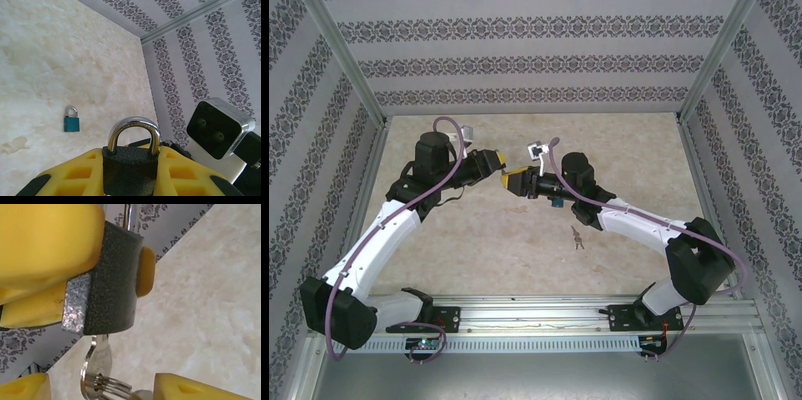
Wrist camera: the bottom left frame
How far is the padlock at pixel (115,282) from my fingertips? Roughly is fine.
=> 4 centimetres
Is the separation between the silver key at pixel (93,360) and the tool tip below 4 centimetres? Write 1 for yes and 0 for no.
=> 1
